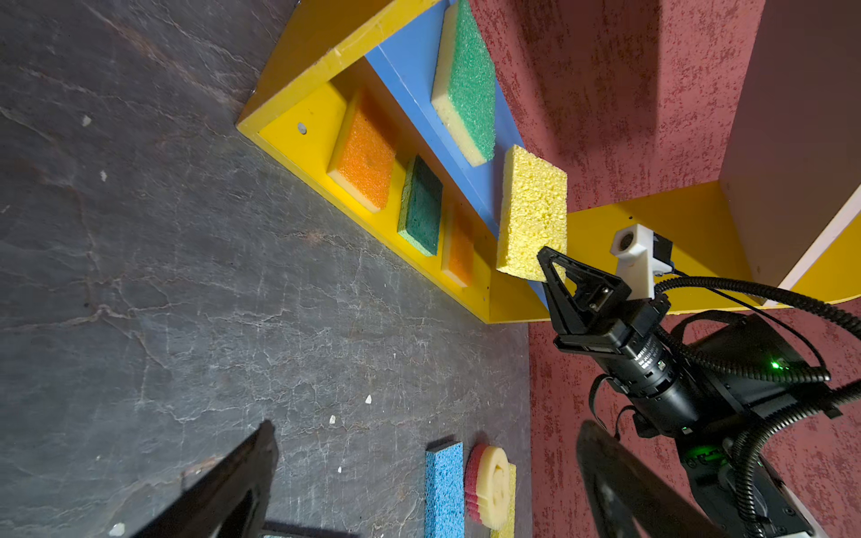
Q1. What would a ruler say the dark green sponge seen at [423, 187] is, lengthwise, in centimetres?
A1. I'd say 11.7 cm.

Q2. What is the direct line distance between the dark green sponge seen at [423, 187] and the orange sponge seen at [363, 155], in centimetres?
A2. Looks like 11.4 cm.

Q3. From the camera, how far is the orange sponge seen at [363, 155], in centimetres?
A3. The depth is 31.8 cm.

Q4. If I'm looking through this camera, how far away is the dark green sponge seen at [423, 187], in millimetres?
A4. Depth: 414 mm.

